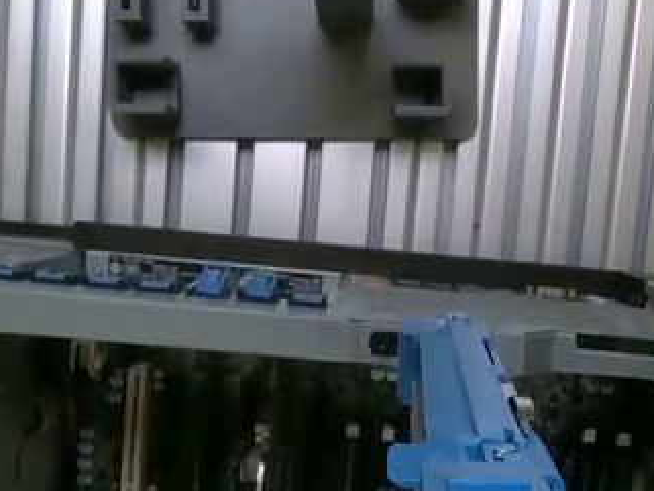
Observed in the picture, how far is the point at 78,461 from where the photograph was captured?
0.465 meters

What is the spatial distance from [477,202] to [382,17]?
0.389 ft

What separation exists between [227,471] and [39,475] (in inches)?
3.94

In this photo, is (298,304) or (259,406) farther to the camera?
(259,406)

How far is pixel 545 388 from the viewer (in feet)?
1.511

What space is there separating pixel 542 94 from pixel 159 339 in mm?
274

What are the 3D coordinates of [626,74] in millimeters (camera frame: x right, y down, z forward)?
(175, -100, 462)

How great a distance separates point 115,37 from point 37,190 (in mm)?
97

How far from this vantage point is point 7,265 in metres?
0.362

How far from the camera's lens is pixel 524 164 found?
466mm

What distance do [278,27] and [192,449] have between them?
24.4 centimetres

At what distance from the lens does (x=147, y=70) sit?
444 mm

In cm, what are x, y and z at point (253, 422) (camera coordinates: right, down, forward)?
(-4.2, 10.2, 46.6)

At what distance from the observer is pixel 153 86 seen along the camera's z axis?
17.73 inches

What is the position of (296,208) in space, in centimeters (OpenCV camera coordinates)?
(-1.7, -2.1, 47.1)

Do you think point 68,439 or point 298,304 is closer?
point 298,304

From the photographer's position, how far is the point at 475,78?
0.464 metres

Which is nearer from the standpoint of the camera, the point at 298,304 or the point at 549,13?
the point at 298,304

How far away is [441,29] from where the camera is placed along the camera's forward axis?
1.514 feet

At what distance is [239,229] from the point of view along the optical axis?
47.2cm

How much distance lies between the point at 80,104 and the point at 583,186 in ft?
0.960
